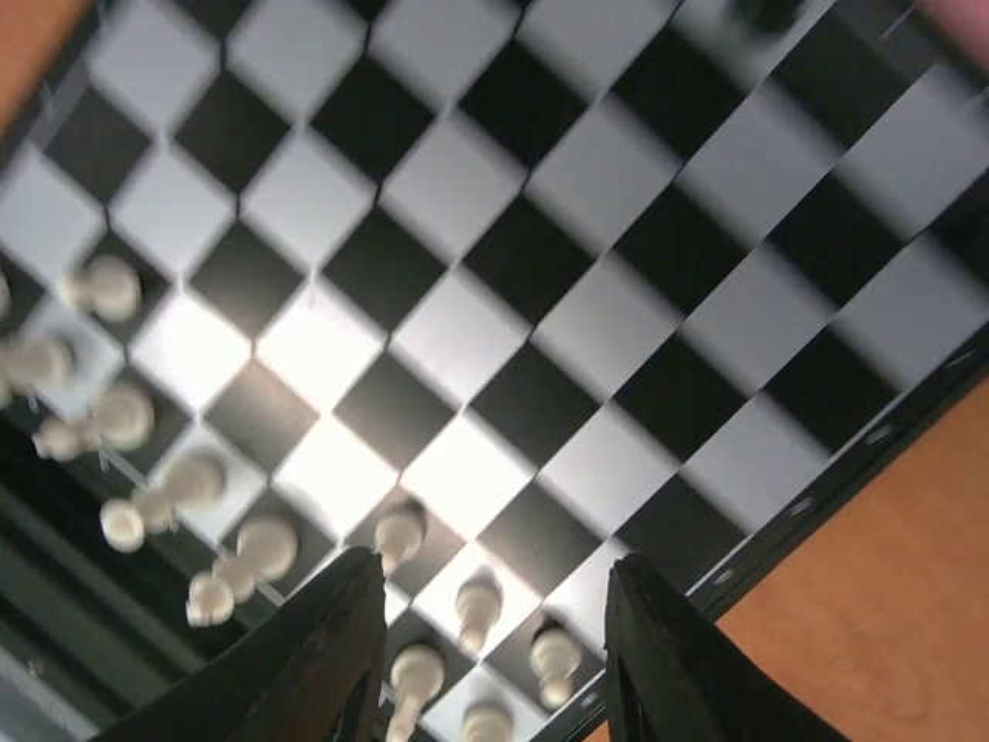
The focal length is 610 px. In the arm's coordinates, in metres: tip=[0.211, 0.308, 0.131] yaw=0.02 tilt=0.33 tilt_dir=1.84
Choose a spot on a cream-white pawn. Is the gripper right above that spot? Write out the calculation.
Cream-white pawn: at (418, 679)
Going straight down, the gripper lands at: (529, 436)
Gap right in the picture ≈ -0.035 m
Gap up in the picture ≈ -0.079 m
Picture right, in the arm's axes = (cos(yaw), sin(yaw)) = (cos(0.02), sin(0.02)) = (1.000, 0.020)
Picture up, in the arm's axes = (-sin(yaw), cos(yaw)) = (-0.020, 1.000)
Move = gap right · picture right + gap up · picture up = -0.035 · (1.000, 0.020) + (-0.079) · (-0.020, 1.000) = (-0.033, -0.080) m
New position = tip + move = (0.211, 0.308) + (-0.033, -0.080) = (0.178, 0.228) m
Distance to move = √((-0.033)² + (-0.080)²) = 0.087 m
Lined up (within 0.02 m)? 0.087 ≥ 0.02, so no
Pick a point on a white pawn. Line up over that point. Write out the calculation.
White pawn: at (104, 289)
Going straight down, the gripper lands at: (529, 436)
Gap right in the picture ≈ -0.130 m
Gap up in the picture ≈ 0.047 m
Picture right, in the arm's axes = (cos(yaw), sin(yaw)) = (cos(0.02), sin(0.02)) = (1.000, 0.020)
Picture up, in the arm's axes = (-sin(yaw), cos(yaw)) = (-0.020, 1.000)
Move = gap right · picture right + gap up · picture up = -0.130 · (1.000, 0.020) + 0.047 · (-0.020, 1.000) = (-0.131, 0.044) m
New position = tip + move = (0.211, 0.308) + (-0.131, 0.044) = (0.080, 0.352) m
Distance to move = √((-0.131)² + 0.044²) = 0.138 m
Lined up before the move (within 0.02 m)? 0.138 ≥ 0.02, so no
